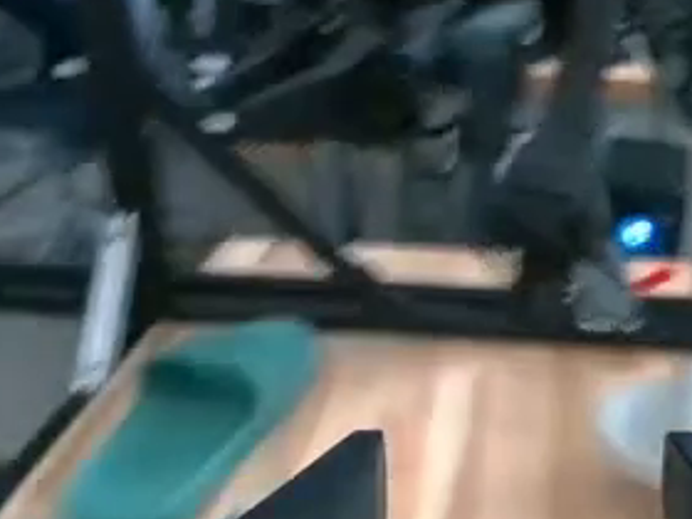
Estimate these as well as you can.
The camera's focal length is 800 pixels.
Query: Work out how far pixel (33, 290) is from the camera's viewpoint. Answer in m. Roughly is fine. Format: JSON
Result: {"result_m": 0.81}
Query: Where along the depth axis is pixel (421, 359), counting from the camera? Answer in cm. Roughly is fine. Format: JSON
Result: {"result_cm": 69}
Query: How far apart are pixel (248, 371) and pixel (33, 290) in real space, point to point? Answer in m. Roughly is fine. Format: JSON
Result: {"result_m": 0.32}
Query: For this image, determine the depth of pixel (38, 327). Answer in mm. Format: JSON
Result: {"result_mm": 798}
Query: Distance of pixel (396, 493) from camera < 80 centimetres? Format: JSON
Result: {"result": true}
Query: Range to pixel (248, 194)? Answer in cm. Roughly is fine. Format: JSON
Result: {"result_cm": 70}
